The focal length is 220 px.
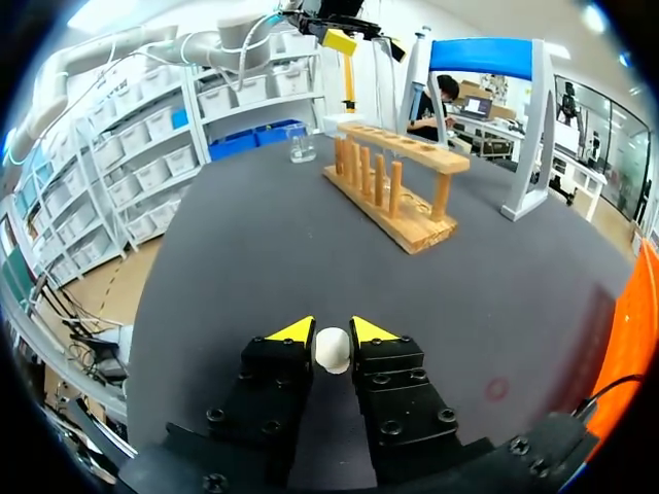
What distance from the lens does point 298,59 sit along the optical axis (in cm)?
146.3

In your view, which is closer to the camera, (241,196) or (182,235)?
(182,235)

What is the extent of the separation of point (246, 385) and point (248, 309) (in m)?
0.114

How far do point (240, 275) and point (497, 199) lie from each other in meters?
0.368

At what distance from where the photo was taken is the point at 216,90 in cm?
127.0

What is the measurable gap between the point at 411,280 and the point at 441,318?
44 millimetres

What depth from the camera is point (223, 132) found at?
1.892 meters

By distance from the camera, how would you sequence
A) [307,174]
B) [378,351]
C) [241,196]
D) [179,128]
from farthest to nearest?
1. [179,128]
2. [307,174]
3. [241,196]
4. [378,351]

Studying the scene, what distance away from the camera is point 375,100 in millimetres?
2240

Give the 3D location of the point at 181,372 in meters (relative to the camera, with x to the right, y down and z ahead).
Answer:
(-0.120, 0.105, 0.116)

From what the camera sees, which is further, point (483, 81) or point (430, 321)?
point (483, 81)

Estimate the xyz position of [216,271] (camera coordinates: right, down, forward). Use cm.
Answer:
(-12.5, 3.3, 20.7)

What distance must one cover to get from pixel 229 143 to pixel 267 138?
1.061 feet

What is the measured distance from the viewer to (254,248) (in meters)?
0.231

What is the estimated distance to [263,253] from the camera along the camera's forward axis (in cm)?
22.2

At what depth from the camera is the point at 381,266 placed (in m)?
0.191

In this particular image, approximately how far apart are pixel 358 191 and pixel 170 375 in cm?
29.4

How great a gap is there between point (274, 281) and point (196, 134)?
1876 mm

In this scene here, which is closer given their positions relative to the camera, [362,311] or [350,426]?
[350,426]

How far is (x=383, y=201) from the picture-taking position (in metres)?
0.254

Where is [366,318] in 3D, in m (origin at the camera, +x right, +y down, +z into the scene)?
(0.024, 0.057, 0.151)

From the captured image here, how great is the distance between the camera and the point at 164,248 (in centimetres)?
25.2

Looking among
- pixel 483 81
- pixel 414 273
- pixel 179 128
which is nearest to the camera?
pixel 414 273
